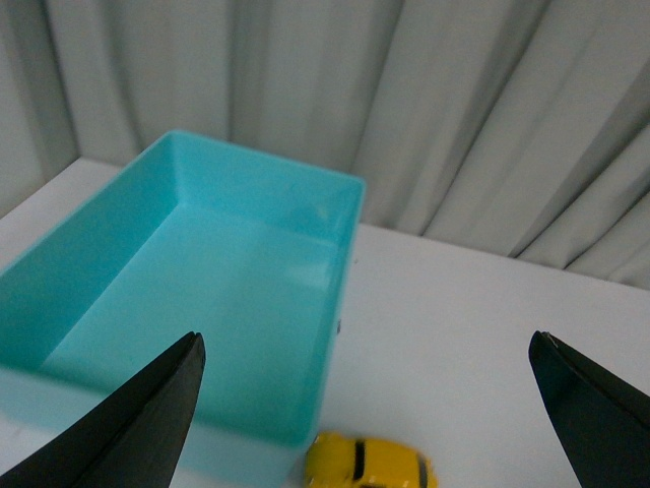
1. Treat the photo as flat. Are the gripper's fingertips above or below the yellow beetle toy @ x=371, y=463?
above
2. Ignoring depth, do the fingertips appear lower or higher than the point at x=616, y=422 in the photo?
higher
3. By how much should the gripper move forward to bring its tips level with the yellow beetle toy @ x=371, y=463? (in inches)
3.9 in
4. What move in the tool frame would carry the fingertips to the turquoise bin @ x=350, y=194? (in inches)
0.9 in right, 4.4 in down, 14.3 in forward
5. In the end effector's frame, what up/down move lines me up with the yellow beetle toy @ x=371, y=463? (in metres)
0.212 m down
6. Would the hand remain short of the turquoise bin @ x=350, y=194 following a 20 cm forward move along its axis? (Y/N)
Y
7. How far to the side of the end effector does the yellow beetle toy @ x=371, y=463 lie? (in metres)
0.025 m right
